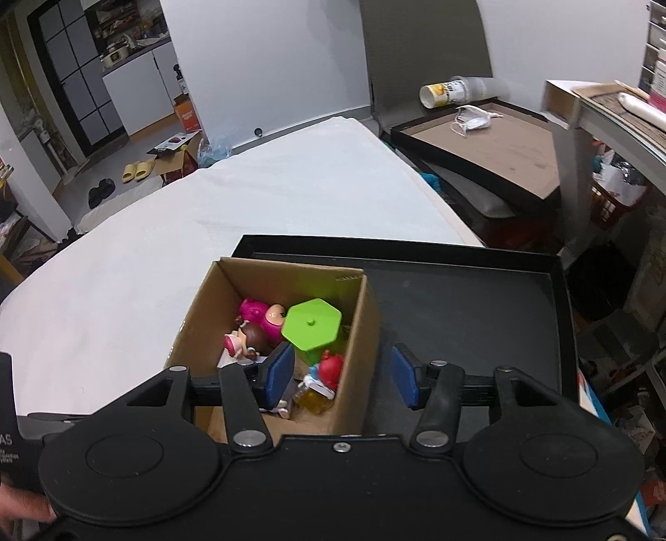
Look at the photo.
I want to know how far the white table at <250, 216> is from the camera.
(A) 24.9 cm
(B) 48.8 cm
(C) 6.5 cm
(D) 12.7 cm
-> (B)
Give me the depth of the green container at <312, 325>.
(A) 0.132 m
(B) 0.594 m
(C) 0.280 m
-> (C)
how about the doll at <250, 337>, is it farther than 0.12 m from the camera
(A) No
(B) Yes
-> (B)
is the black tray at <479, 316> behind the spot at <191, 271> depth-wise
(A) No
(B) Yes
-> (A)
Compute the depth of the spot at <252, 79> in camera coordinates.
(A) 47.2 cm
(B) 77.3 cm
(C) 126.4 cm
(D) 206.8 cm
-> (C)
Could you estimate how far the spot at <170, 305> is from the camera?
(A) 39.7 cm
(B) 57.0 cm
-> (A)
